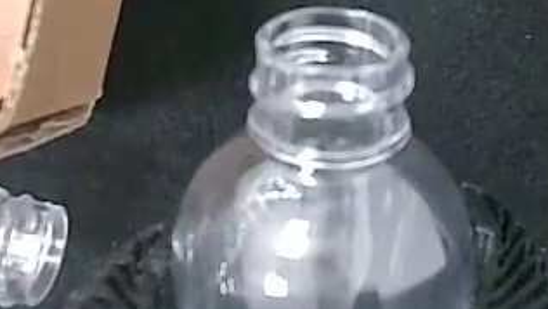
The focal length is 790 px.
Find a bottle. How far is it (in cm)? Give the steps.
Position in the image: (325, 236)
Opposite edges: (176, 281), (474, 281)
Span in pixels = 474 - 176 = 298 px
Physical span: about 4.4 cm
Distance = focal length * physical span / span in pixels = 790 * 4.4 / 298 = 11.7 cm
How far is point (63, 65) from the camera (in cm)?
12.8
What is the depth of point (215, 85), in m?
0.161
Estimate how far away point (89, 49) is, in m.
0.142
